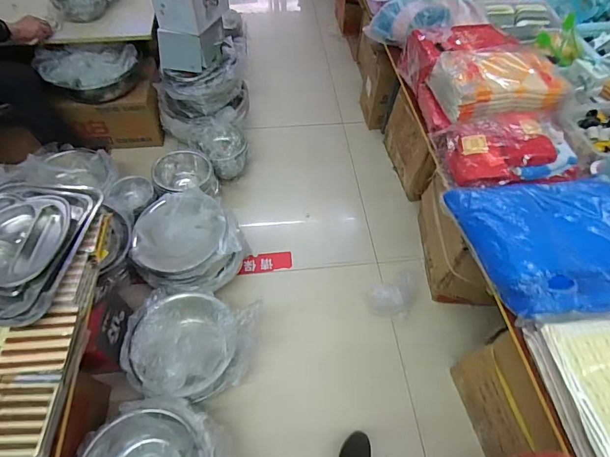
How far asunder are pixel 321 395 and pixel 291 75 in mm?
1652

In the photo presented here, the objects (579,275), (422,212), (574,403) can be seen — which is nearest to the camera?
(574,403)

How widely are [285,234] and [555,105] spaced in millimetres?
1012

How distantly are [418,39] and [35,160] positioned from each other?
1.429 meters

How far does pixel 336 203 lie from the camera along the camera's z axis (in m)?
1.836

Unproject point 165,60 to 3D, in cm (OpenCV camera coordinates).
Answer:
(-53.9, -65.3, 147.0)

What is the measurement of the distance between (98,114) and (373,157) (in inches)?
49.56

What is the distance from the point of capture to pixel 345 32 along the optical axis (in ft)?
7.824

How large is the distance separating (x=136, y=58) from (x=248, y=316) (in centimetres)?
120.8

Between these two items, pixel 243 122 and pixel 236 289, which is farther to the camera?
pixel 243 122

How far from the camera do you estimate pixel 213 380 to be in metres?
1.066

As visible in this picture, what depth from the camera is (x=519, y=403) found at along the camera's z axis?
928 mm

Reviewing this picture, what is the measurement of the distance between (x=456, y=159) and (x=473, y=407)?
0.721 meters

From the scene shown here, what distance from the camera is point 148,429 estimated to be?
0.997 m

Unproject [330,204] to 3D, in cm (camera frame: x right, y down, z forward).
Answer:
(12.4, -11.7, 182.7)

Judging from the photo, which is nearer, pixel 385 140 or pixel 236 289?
pixel 236 289

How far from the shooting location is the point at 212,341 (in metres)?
1.079

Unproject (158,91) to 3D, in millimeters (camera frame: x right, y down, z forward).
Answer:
(-656, -614, 1704)

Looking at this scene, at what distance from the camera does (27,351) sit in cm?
74.8

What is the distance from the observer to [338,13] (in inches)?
97.87

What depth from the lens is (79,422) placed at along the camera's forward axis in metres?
1.044

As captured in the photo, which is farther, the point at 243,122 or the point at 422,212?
the point at 243,122

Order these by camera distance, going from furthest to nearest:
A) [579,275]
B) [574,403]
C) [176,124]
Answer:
[176,124] → [579,275] → [574,403]
